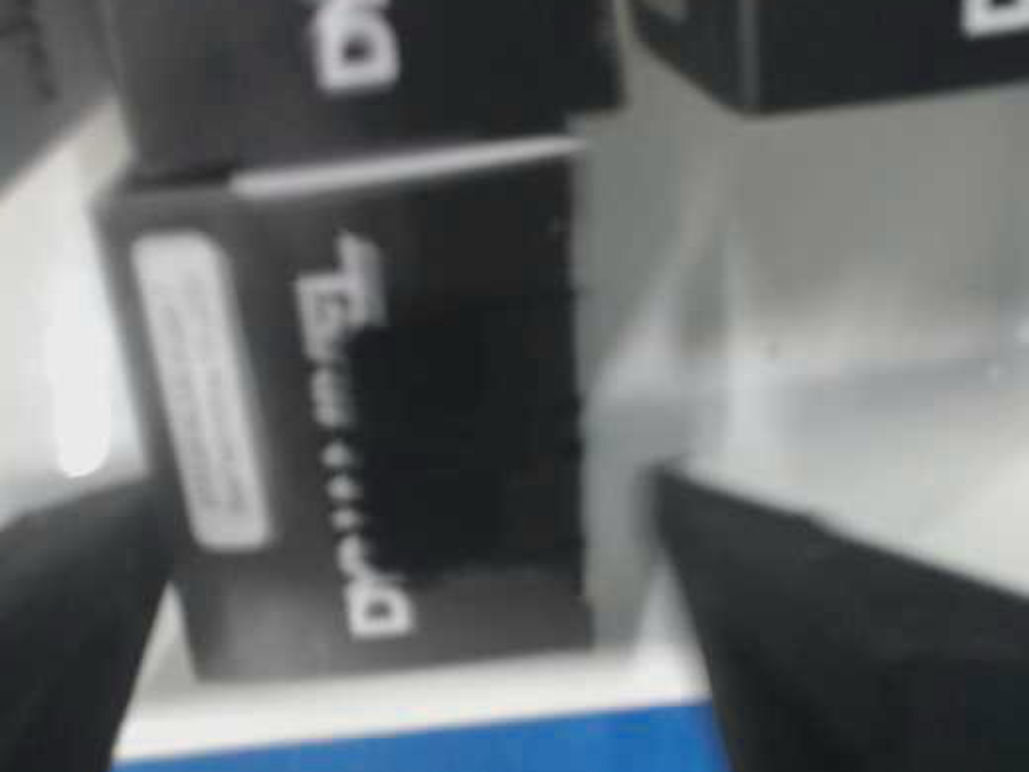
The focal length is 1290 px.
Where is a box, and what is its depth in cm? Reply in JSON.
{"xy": [258, 72], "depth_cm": 11.8}
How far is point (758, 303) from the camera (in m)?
0.180
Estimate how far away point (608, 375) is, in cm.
18.4
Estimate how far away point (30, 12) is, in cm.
13.2
